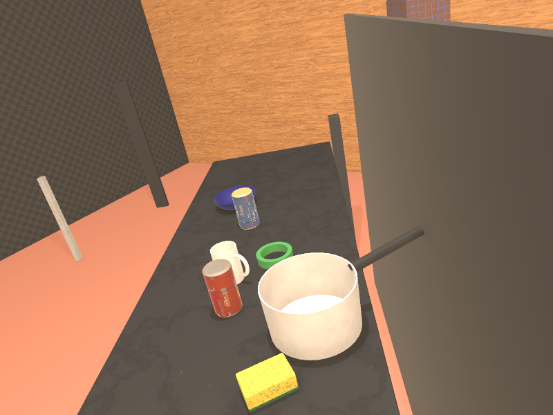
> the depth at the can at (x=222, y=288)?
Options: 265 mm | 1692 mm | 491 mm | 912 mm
912 mm
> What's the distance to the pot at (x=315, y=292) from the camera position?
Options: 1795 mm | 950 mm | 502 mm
950 mm
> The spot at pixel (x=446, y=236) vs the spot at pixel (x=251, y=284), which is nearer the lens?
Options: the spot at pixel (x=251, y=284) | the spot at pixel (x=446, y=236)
the spot at pixel (x=446, y=236)
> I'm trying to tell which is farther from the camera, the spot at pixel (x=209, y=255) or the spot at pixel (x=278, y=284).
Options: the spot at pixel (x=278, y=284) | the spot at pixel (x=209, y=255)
the spot at pixel (x=209, y=255)
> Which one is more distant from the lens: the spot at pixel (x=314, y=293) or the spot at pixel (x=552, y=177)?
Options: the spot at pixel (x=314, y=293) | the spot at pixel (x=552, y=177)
the spot at pixel (x=314, y=293)
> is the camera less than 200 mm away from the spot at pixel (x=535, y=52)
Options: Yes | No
No
